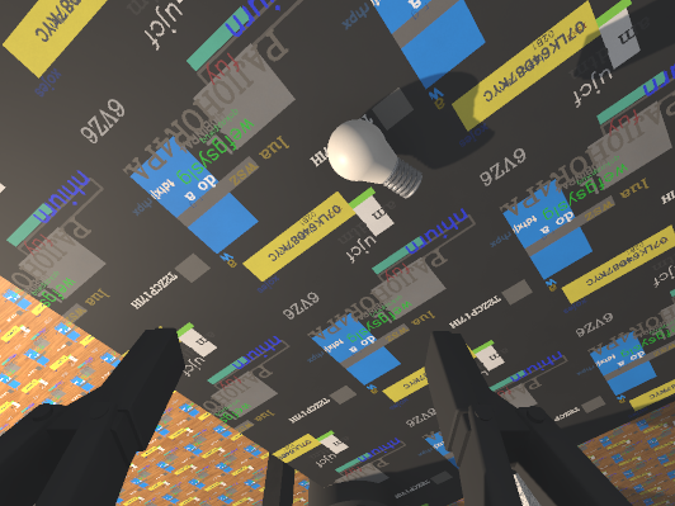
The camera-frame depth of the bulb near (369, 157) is 17.2 centimetres.
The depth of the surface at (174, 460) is 177.1 centimetres.
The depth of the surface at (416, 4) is 16.6 centimetres.
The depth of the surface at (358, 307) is 25.3 centimetres.
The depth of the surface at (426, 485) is 36.3 centimetres.
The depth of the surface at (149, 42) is 17.1 centimetres.
